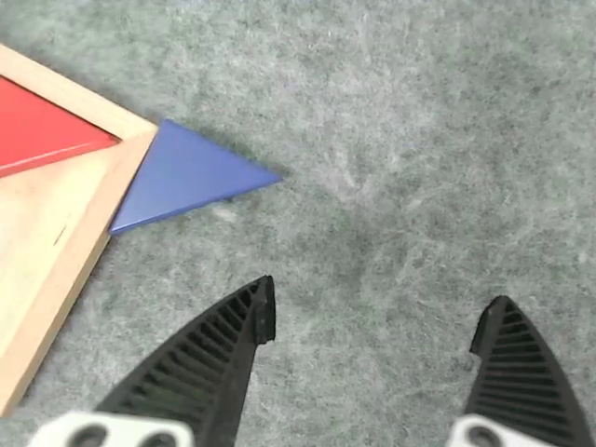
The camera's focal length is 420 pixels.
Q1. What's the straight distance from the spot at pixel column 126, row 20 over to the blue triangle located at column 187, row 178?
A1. 7.3 centimetres

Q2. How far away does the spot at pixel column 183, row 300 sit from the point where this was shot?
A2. 16.9 centimetres

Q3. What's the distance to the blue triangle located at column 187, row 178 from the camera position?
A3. 16.3 centimetres

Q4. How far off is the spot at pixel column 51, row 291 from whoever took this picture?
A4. 16.1 centimetres

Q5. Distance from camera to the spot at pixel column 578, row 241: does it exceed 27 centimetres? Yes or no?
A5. No

